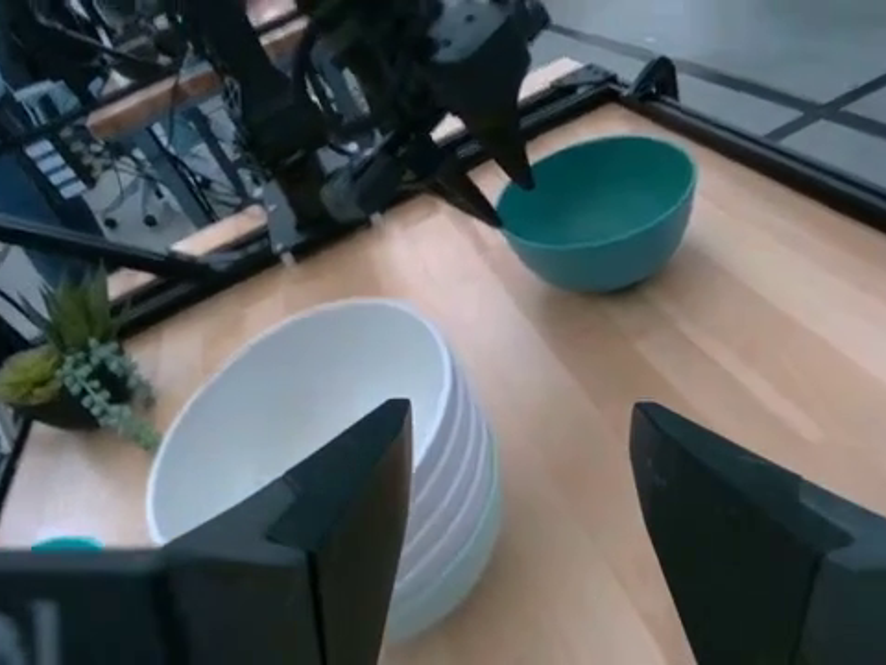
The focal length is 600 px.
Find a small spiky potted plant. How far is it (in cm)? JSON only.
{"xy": [74, 385], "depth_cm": 51.3}
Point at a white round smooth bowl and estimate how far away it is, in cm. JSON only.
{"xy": [353, 353], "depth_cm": 32.2}
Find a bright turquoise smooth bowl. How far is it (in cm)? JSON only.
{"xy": [562, 218], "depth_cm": 51.3}
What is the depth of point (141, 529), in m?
0.436
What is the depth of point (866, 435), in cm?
31.5
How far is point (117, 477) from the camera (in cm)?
49.1
